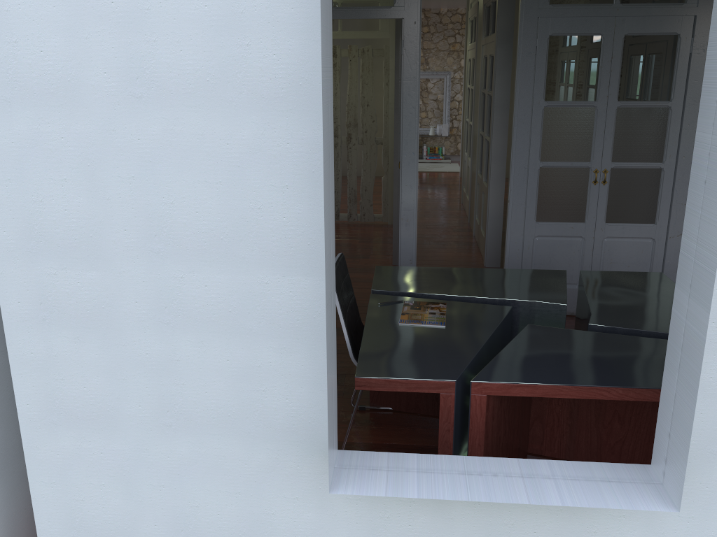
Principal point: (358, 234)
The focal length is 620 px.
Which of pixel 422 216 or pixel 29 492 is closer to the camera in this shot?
pixel 29 492

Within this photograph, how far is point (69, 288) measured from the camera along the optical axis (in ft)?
6.15

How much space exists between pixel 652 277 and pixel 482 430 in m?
1.75

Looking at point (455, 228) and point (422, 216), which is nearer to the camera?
point (455, 228)

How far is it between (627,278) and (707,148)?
7.26 ft

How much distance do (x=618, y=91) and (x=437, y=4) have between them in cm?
780

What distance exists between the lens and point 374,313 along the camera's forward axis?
3.09 metres

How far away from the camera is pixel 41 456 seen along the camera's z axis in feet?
6.69

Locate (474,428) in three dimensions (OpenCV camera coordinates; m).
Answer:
(0.46, 0.77, 2.47)

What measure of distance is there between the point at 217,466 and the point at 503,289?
1.94m

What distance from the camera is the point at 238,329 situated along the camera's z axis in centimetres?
186

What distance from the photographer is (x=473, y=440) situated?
2.48 m

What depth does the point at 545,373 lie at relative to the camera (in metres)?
2.47

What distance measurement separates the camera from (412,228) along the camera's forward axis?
4.68 metres

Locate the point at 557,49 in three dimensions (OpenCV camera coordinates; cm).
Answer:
(138, -128, 430)

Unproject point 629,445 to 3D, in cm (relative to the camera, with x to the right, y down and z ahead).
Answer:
(126, 99, 289)

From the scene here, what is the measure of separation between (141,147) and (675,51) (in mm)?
3863

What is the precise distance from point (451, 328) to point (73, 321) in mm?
1657

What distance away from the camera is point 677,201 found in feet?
14.6

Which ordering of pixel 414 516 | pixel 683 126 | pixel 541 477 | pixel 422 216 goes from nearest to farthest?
pixel 541 477 → pixel 414 516 → pixel 683 126 → pixel 422 216

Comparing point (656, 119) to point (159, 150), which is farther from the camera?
point (656, 119)

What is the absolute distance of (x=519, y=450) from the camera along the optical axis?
2.92 metres

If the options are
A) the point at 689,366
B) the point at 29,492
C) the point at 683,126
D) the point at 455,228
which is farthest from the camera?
the point at 455,228
